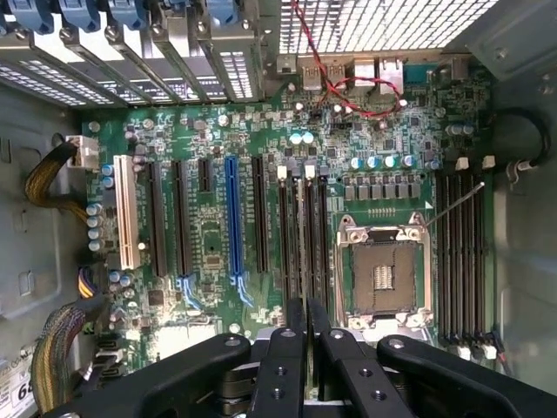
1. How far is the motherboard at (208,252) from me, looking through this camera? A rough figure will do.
roughly 27 cm
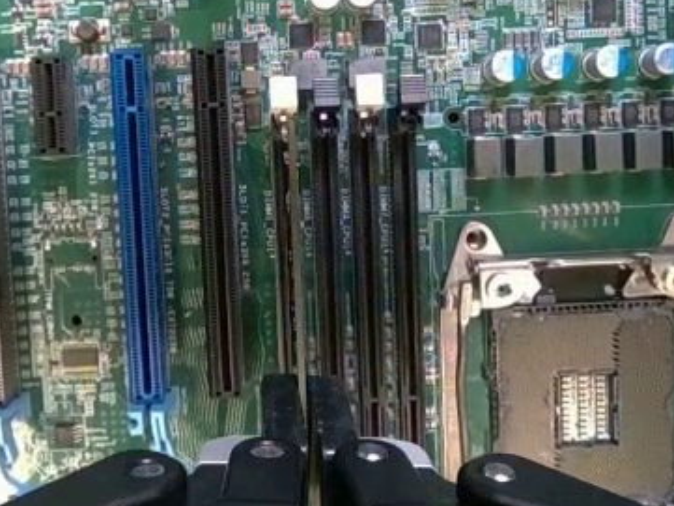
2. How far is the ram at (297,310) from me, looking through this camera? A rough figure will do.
roughly 20 cm
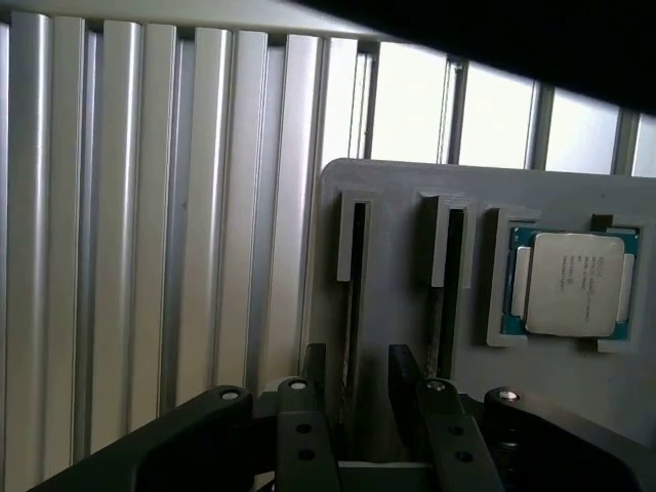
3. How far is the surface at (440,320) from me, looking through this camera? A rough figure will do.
roughly 17 cm
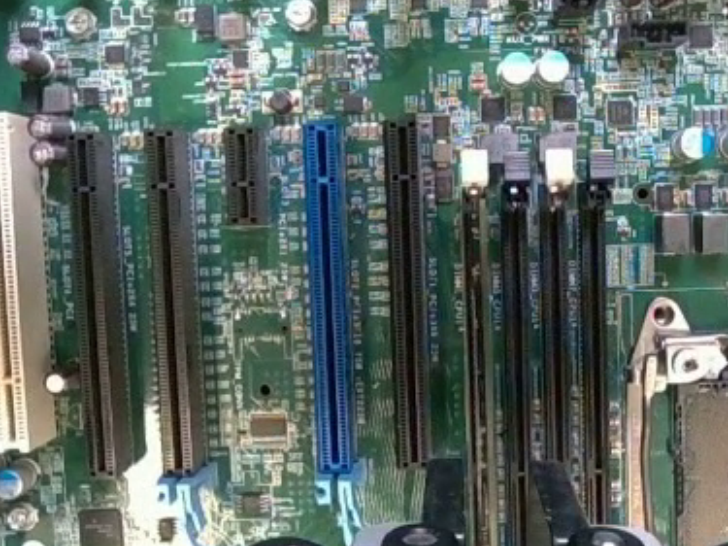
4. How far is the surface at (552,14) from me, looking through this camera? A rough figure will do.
roughly 20 cm
